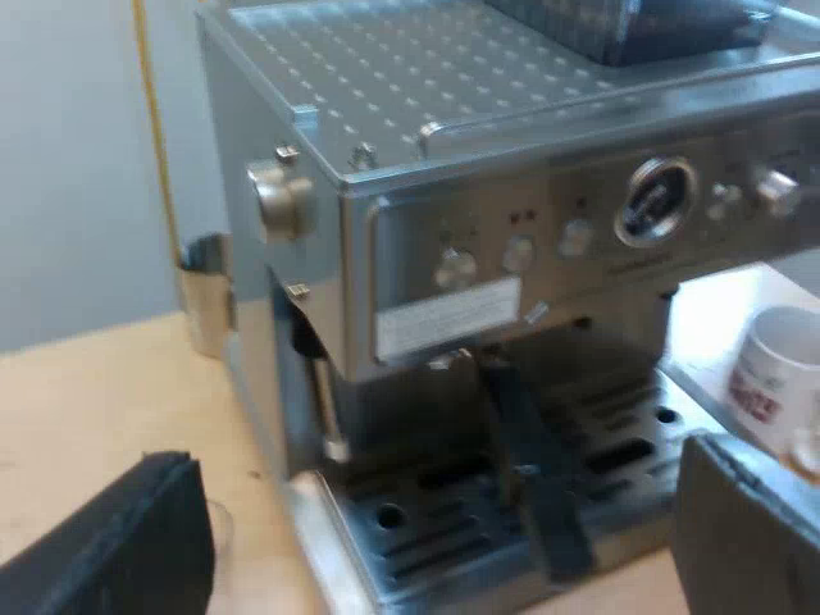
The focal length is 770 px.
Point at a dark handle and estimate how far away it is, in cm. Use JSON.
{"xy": [536, 474], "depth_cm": 33.4}
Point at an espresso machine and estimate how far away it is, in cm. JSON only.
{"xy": [477, 208], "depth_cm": 30.5}
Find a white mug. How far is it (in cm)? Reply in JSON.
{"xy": [773, 396], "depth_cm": 58.1}
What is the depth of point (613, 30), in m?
0.374
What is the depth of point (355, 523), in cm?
47.9
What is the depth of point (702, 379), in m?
0.688
